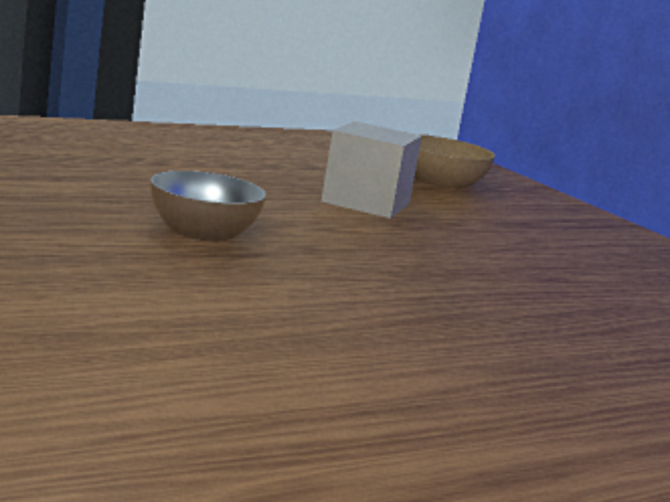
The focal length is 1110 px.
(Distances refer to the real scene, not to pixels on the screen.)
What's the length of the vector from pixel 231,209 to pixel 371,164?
19.1 cm
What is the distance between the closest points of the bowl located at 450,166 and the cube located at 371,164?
7.4 cm
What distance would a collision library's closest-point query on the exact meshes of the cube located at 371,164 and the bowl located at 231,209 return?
12.2 cm
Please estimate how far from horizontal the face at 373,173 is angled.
90°
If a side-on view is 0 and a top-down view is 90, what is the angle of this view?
17°
